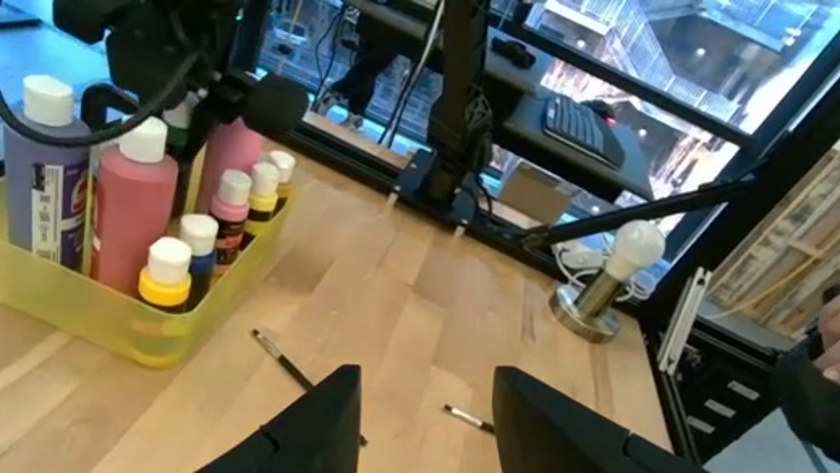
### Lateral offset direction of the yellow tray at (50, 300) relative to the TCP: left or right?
The answer is left.

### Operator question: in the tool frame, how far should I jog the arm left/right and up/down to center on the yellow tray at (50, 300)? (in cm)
Shift 24.2 centimetres left and 7.3 centimetres down.

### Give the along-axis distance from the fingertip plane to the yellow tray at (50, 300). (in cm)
I'd say 24.8 centimetres.

